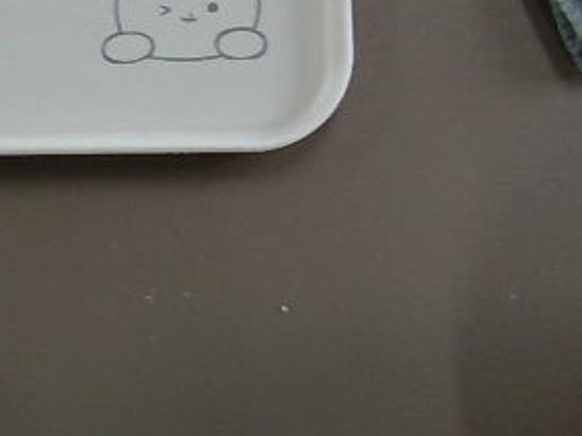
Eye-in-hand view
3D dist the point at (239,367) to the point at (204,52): 11cm
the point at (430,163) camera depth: 34cm
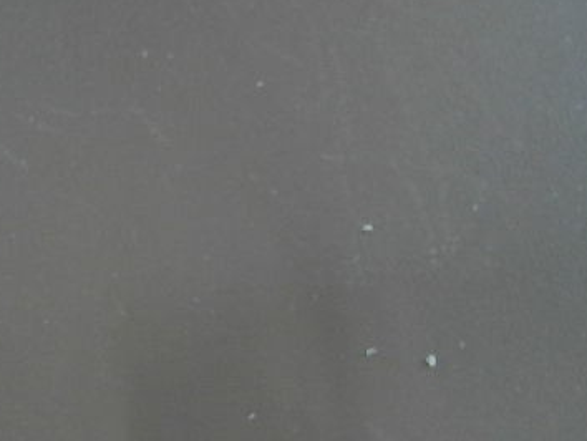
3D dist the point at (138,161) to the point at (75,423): 6cm
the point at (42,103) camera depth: 17cm
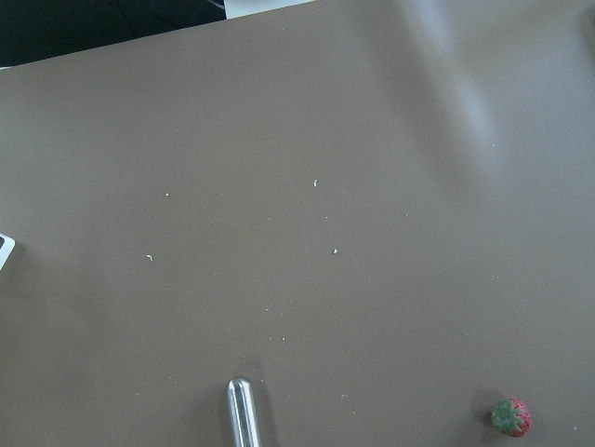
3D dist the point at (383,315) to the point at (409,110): 21cm
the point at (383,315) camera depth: 41cm
